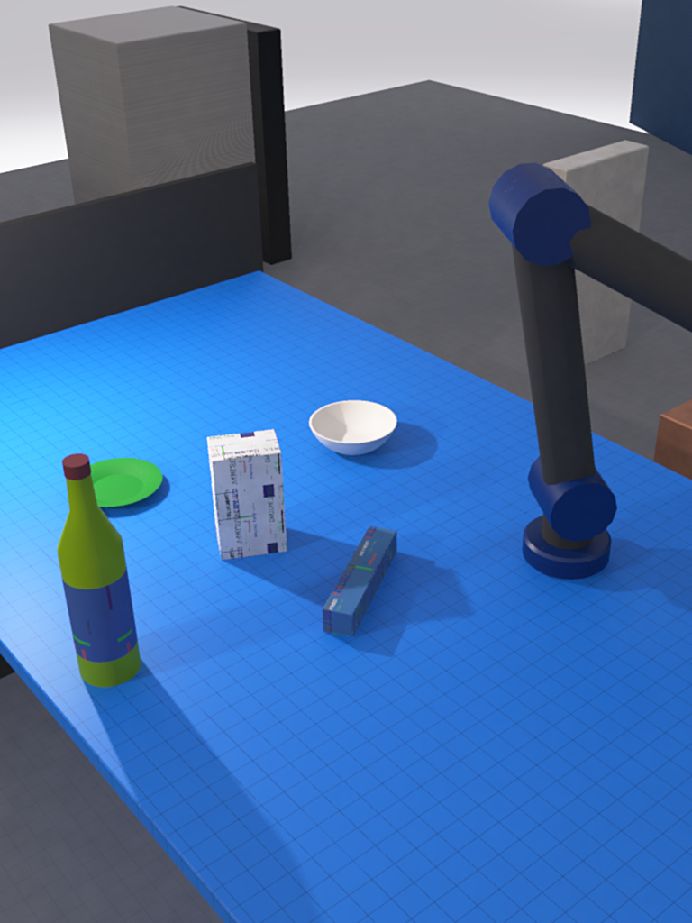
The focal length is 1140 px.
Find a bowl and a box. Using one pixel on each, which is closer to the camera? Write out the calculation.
Bowl: pixel (352, 426), depth ≈ 191.1 cm
Box: pixel (359, 581), depth ≈ 149.7 cm
Comparison: 149.7 < 191.1
Closer: box
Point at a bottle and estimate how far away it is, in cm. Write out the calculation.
Position in the image: (95, 584)
Opposite edges: (61, 575), (126, 564)
Size in pixels = √((126 - 61)² + (575 - 564)²) = 66 px
Actual size ≈ 7.5 cm
Distance from the camera = focal length × actual size / size in pixels = 1140 × 7.5 / 66 = 129.5 cm
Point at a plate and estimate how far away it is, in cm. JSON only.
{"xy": [123, 480], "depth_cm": 178.9}
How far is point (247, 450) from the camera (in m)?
1.546
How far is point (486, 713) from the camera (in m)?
1.335
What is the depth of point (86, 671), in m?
1.382
